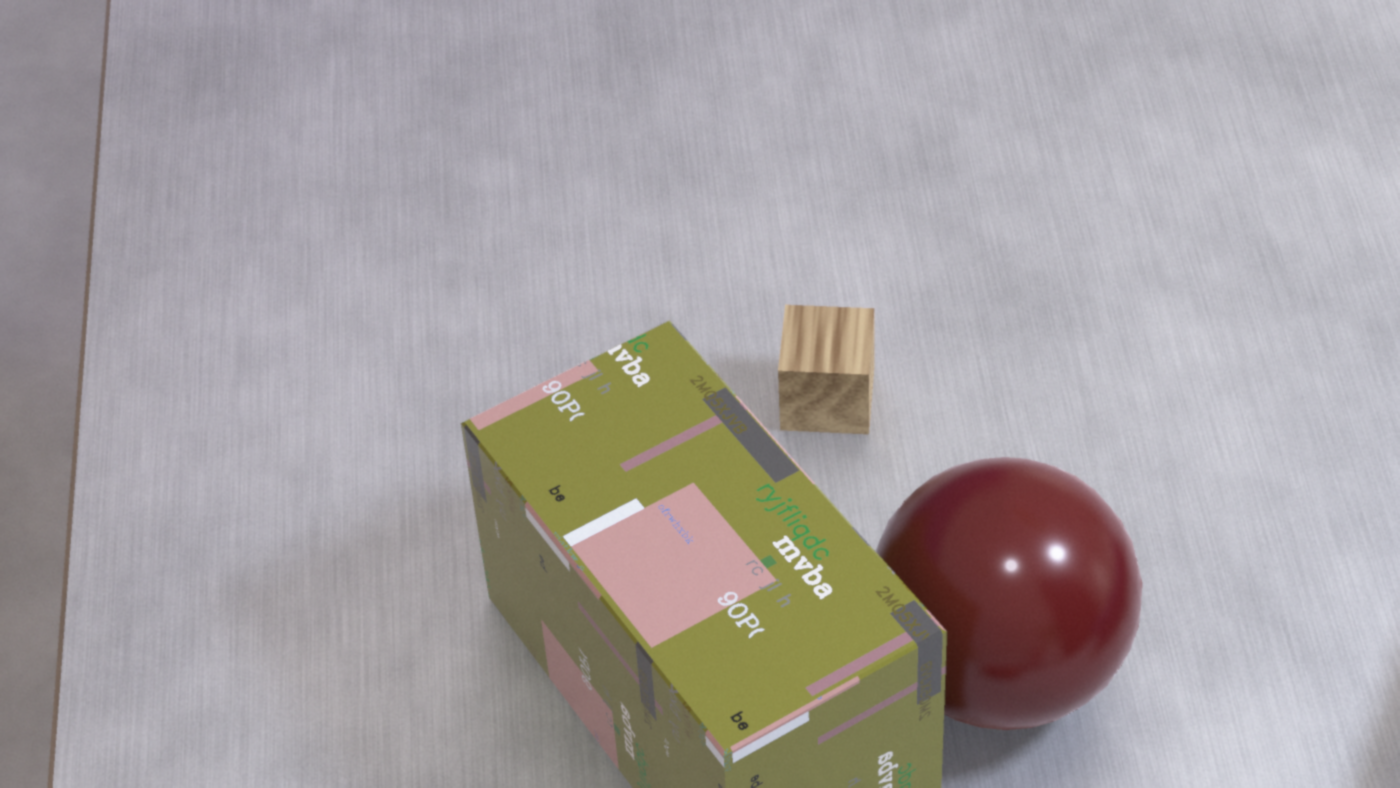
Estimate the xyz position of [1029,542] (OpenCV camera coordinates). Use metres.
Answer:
(0.083, 0.037, 0.711)

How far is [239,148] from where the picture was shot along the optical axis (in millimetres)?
923

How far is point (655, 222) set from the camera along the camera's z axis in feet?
2.925

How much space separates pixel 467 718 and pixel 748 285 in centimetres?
17.7

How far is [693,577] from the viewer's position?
27.57 inches

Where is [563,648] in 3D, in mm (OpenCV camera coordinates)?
(-36, 67, 748)

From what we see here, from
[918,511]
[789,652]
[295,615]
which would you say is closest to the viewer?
[789,652]

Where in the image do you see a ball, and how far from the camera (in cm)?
[1018, 587], 70.8 cm

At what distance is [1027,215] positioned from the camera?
0.886 meters

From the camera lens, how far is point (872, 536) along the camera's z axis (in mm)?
804

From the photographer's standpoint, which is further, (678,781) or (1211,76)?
(1211,76)

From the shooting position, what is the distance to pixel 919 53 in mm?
939

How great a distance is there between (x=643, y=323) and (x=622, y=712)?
17.1 cm

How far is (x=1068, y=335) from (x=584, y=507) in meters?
0.200

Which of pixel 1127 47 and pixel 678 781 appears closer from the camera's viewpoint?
pixel 678 781

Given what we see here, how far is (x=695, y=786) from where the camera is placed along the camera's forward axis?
0.697m

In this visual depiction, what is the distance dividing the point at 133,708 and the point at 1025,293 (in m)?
0.293

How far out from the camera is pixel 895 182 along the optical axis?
89.9cm
